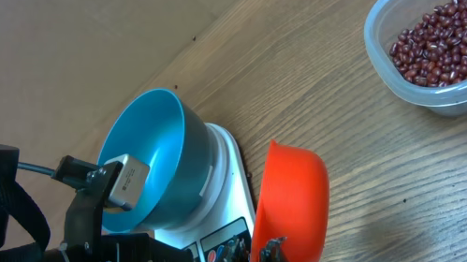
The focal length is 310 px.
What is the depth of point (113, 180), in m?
0.233
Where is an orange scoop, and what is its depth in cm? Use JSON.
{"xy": [293, 208], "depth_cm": 12.0}
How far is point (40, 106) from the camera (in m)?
0.605
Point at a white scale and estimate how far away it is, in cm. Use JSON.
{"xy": [222, 219], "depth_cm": 33.8}
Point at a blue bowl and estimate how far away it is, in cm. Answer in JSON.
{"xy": [157, 133], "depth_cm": 40.5}
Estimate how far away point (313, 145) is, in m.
0.328
